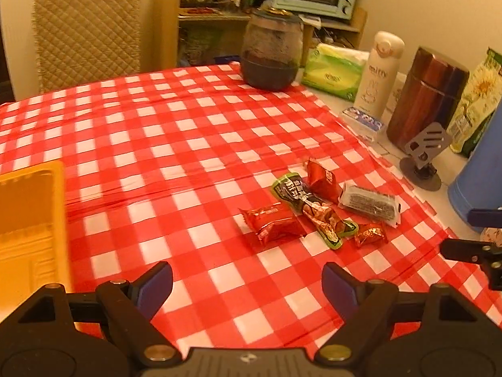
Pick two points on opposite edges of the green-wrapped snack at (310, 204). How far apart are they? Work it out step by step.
Physical size ≈ 11.0 cm
Edge pixels: (280, 177), (345, 237)
Size in pixels = √((345 - 280)² + (237 - 177)²) = 88 px
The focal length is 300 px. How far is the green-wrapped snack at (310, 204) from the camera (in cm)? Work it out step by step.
Depth = focal length × physical size / size in pixels = 300 × 11.0 / 88 = 37.5 cm
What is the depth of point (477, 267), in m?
0.32
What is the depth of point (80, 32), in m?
0.89
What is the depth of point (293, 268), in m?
0.31
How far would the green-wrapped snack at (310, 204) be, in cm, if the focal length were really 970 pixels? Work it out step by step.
Depth = focal length × physical size / size in pixels = 970 × 11.0 / 88 = 121.2 cm
